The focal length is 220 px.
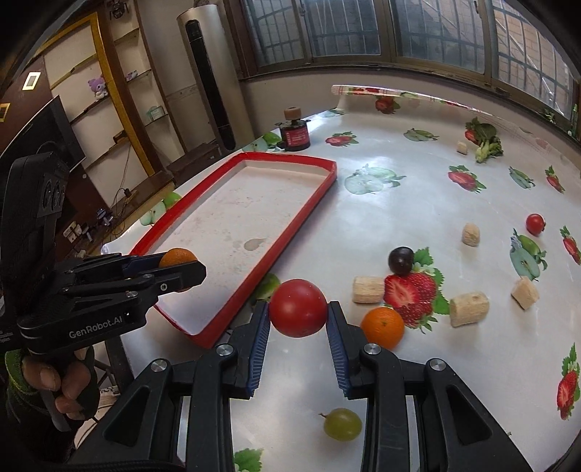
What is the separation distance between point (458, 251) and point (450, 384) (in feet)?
0.681

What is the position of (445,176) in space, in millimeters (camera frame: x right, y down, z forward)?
(249, -123, 299)

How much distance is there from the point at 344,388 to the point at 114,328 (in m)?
0.112

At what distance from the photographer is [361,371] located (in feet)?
0.239

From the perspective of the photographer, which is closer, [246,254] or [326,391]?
[326,391]

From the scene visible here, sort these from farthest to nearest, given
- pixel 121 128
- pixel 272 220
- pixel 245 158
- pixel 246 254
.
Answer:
pixel 121 128 > pixel 245 158 > pixel 272 220 > pixel 246 254

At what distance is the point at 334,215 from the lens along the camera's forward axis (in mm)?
280

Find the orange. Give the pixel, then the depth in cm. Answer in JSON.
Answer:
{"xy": [177, 257], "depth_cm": 16.1}

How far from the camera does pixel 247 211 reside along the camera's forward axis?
312mm

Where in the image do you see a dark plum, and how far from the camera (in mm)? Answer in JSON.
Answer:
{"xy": [400, 260], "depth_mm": 195}

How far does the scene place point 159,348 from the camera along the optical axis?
191 mm

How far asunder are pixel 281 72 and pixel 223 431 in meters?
1.989

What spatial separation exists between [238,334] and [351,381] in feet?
0.168

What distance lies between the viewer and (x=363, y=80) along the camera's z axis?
1.065 m

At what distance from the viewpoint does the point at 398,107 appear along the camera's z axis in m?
0.483

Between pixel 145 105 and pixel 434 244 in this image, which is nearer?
pixel 434 244

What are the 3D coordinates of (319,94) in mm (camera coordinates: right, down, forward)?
(167, -1143, 1355)

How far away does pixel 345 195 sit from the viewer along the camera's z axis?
303mm

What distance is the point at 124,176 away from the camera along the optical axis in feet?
4.921

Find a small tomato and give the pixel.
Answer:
[535, 224]

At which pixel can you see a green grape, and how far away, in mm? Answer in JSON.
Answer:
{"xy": [342, 424], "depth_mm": 117}
